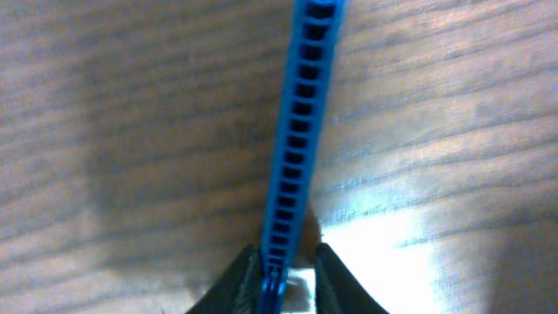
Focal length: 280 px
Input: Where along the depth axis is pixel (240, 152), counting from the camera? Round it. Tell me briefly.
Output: Somewhere near 9 cm.
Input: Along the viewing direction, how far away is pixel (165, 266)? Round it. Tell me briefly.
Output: About 10 cm.
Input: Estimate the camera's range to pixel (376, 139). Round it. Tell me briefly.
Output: Maybe 9 cm.
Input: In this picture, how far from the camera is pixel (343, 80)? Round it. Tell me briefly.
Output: Roughly 9 cm.
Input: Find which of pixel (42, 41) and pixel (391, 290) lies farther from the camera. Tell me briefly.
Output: Pixel (391, 290) is the farther one.
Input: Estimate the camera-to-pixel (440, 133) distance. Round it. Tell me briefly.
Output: About 9 cm.
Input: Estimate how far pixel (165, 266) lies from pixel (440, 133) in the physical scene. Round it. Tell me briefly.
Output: ~10 cm
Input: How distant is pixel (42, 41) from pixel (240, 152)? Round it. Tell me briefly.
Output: Close to 7 cm.
